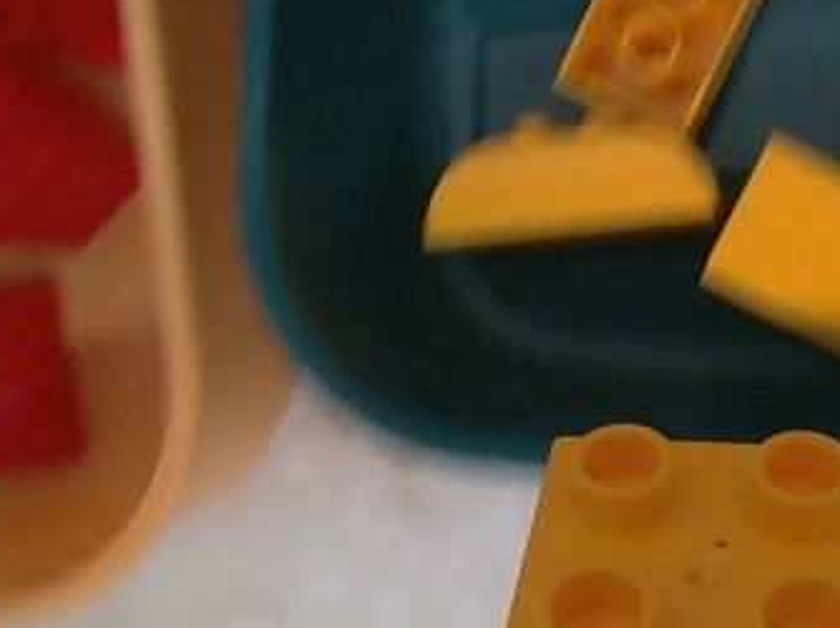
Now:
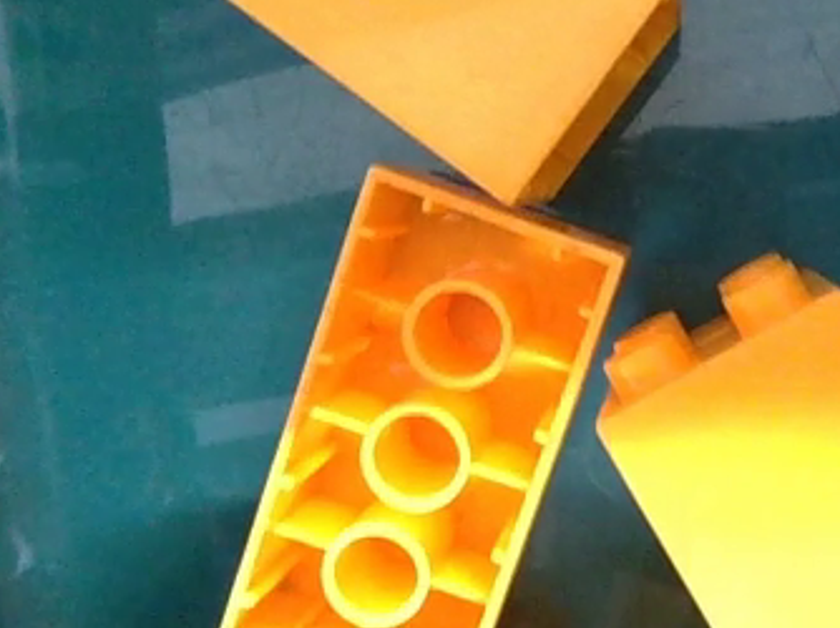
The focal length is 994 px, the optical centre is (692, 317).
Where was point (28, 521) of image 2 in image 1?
[461, 67]
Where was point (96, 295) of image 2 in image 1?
out of view
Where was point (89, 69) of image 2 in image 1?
out of view
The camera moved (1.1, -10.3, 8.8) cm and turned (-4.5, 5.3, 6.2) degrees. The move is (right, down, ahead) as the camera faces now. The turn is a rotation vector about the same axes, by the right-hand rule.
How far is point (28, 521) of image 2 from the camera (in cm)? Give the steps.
Match in image 1: (461, 67)
Lens distortion: too large to triangulate
Estimated depth ≈ 14.4 cm
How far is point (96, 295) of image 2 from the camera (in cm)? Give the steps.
Match in image 1: out of view, so can't triangulate
Estimated depth ≈ 14.2 cm
